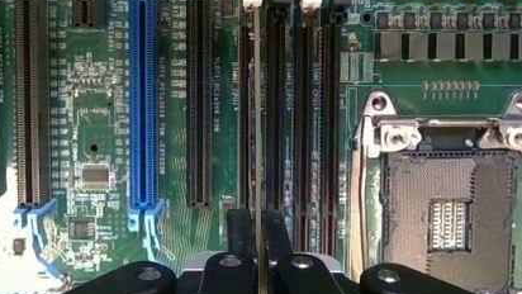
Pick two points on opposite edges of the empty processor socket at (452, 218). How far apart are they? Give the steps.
Real size ≈ 4.8 cm
Edges: (386, 215), (510, 222)
Size in pixels = √((510 - 386)² + (222 - 215)²) = 124 px
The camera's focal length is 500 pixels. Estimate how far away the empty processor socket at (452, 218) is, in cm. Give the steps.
Depth = focal length · real size / size in pixels = 500 · 4.8 / 124 = 19.4 cm
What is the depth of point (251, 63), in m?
0.186
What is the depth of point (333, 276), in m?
0.103
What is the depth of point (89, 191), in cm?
18.8
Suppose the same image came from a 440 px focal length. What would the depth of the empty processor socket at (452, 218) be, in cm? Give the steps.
Depth = focal length · real size / size in pixels = 440 · 4.8 / 124 = 17.0 cm
